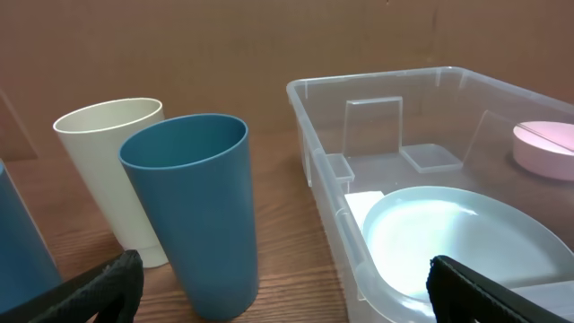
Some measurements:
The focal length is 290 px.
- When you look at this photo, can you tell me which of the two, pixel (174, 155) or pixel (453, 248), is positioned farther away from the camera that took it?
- pixel (453, 248)
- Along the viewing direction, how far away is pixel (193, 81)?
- 0.559 m
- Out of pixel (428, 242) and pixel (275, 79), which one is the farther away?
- pixel (275, 79)
